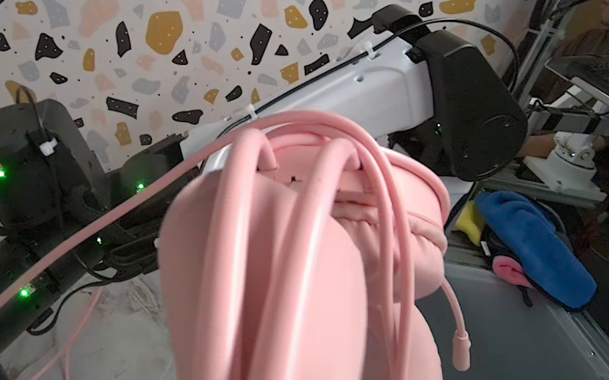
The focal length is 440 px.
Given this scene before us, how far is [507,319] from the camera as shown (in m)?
0.844

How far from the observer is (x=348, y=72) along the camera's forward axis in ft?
1.064

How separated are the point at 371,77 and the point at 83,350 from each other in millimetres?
461

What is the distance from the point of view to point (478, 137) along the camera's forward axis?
1.133 feet

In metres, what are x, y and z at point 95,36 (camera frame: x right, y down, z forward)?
(-0.322, -0.220, 0.610)

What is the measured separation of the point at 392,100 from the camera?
320mm

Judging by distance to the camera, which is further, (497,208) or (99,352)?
(497,208)

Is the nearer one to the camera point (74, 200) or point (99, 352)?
point (74, 200)

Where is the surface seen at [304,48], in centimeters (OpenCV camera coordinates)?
(-0.5, -21.1, 69.1)

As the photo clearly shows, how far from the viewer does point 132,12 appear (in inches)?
23.88

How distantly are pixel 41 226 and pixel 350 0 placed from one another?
0.553 metres

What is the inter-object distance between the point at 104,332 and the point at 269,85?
0.422 m

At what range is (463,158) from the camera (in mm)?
352

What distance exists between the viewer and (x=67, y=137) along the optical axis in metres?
0.254

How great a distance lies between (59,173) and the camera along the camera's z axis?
25.4 centimetres

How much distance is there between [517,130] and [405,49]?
103 mm

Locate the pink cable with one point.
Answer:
(288, 323)
